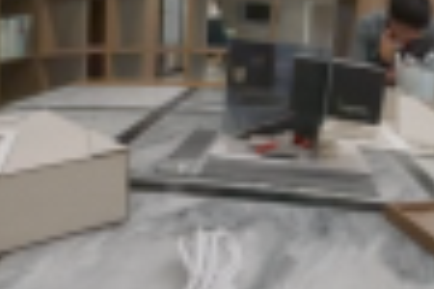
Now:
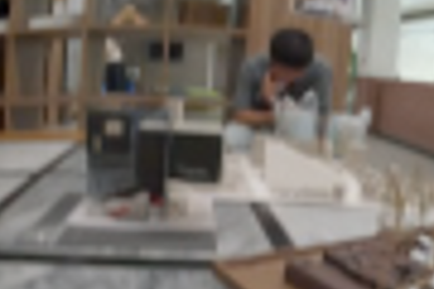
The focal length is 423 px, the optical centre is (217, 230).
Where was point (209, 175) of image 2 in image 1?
[369, 115]
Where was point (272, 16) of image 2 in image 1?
out of view
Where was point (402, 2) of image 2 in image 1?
out of view
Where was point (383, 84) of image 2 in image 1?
out of view
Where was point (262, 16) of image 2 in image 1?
out of view
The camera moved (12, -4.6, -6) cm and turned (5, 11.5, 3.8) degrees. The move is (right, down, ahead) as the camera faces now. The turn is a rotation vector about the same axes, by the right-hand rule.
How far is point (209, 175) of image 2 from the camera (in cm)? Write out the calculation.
In image 1: (369, 115)
Lens distortion: too large to triangulate
Depth ≈ 75.7 cm
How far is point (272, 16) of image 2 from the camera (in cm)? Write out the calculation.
In image 1: out of view, so can't triangulate
Depth ≈ 253.4 cm
